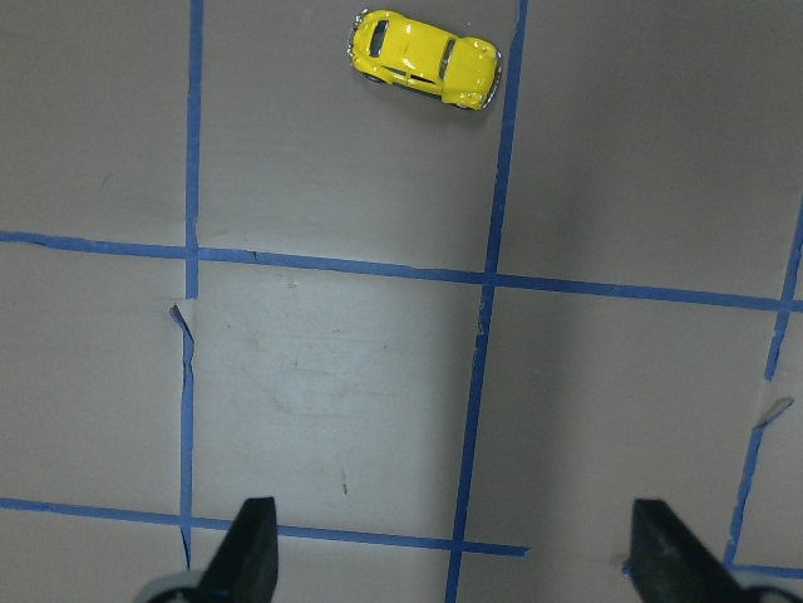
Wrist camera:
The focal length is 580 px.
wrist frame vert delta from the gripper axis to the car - up by 8.2 inches
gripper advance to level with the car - 10.9 inches
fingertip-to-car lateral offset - left by 0.9 inches
